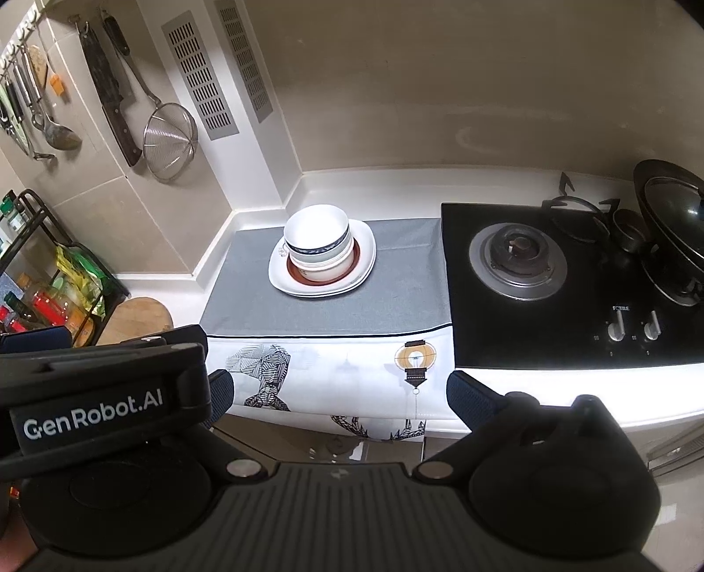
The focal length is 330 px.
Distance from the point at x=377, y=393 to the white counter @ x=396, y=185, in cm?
I'd say 52.9 cm.
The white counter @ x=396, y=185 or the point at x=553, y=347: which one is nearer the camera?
The point at x=553, y=347 is nearer.
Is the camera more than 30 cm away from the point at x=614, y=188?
yes
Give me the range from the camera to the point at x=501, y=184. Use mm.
I'd estimate 704 mm.
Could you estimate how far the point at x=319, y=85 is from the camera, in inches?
24.5 in.
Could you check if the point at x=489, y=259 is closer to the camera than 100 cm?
yes
